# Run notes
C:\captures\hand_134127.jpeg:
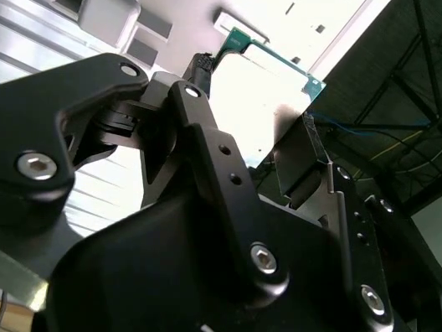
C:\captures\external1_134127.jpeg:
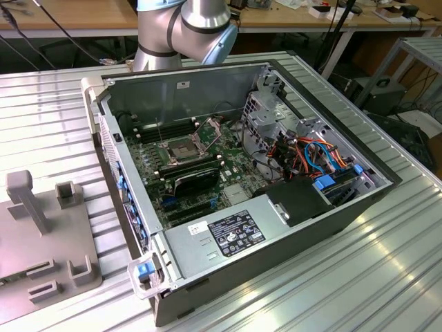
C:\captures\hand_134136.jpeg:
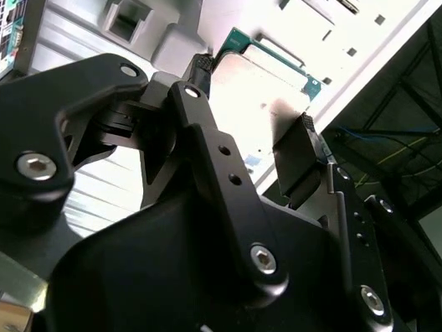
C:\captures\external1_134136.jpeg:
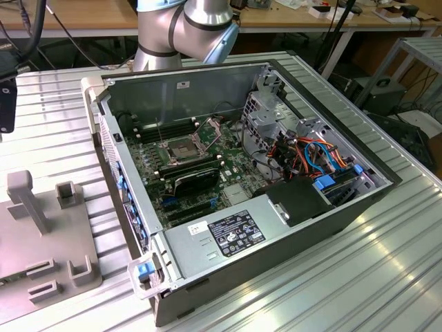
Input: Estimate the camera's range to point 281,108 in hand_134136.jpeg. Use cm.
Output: 14.8 cm
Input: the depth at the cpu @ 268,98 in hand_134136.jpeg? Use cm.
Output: 14.5 cm
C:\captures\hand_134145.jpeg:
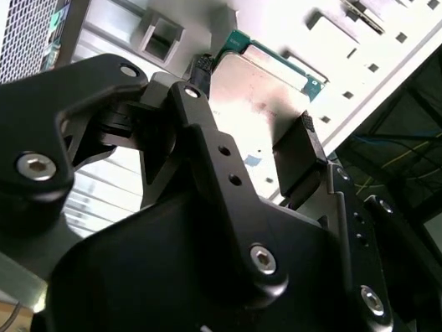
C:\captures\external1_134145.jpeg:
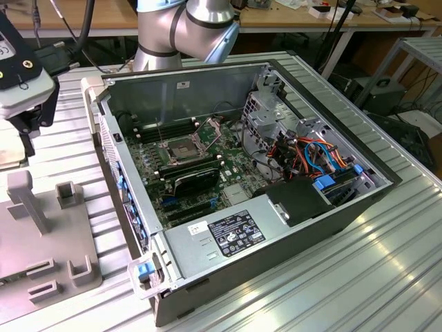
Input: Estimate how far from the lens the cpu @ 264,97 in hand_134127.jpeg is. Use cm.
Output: 14.4 cm
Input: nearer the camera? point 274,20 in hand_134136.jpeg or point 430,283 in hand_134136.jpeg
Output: point 430,283 in hand_134136.jpeg
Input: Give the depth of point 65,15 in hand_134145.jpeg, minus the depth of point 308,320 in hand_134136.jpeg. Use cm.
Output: 23.6 cm
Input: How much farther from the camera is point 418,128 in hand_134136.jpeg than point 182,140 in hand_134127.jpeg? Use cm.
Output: 128.4 cm
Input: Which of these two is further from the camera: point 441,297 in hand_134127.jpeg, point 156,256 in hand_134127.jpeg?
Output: point 441,297 in hand_134127.jpeg
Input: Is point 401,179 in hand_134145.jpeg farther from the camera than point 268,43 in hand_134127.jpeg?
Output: yes
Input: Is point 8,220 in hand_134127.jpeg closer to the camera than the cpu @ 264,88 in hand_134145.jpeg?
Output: yes
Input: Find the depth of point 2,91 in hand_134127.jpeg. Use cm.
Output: 7.4 cm
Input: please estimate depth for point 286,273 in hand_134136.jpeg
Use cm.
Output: 6.9 cm
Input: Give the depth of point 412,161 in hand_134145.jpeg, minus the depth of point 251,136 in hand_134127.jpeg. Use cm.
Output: 135.4 cm
